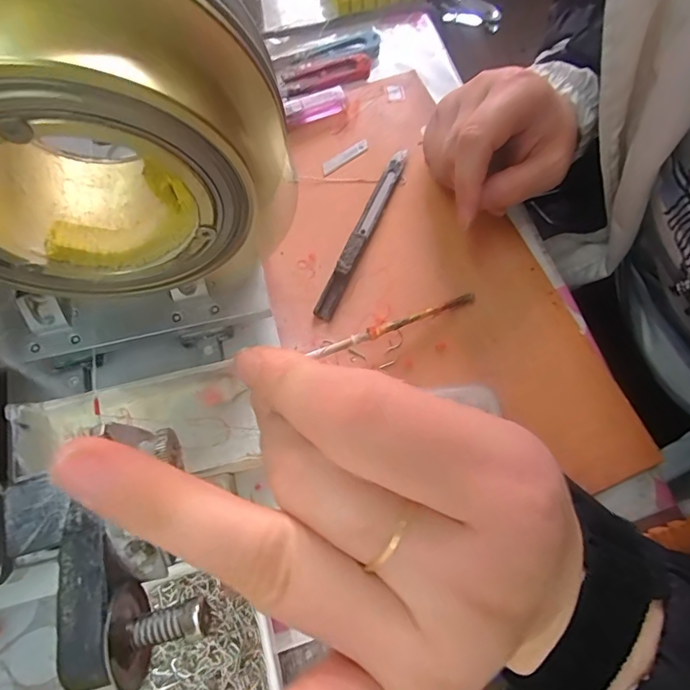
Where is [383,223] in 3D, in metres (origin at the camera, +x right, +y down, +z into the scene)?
(0.026, -0.081, 0.299)

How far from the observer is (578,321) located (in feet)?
0.91

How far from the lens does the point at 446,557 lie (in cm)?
9.2

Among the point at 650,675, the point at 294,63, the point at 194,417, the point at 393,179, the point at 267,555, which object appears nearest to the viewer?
the point at 267,555

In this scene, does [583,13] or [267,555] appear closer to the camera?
[267,555]

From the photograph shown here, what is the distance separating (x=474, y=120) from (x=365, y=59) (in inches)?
6.03

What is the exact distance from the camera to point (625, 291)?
35.3cm

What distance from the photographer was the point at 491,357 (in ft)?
0.89

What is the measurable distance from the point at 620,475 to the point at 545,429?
4.5 centimetres

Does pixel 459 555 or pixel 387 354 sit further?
pixel 387 354

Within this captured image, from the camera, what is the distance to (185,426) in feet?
0.76

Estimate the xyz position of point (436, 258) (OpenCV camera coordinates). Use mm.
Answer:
(60, -57, 293)

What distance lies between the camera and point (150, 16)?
103 mm

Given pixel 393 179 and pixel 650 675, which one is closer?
pixel 650 675

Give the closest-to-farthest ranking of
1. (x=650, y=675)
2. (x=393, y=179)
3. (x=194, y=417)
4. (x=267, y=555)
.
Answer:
(x=267, y=555)
(x=650, y=675)
(x=194, y=417)
(x=393, y=179)

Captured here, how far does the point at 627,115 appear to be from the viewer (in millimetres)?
242

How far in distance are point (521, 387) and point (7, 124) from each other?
25.4 cm

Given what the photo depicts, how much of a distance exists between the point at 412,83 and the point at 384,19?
7.7 centimetres

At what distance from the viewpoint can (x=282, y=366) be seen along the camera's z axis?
0.11 metres

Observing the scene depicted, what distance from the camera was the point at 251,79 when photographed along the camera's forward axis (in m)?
0.12

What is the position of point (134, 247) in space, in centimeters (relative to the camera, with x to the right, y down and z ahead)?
(-7.3, -3.4, 15.4)

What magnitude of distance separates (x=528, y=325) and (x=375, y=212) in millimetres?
123

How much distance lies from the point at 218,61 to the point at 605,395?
257 millimetres
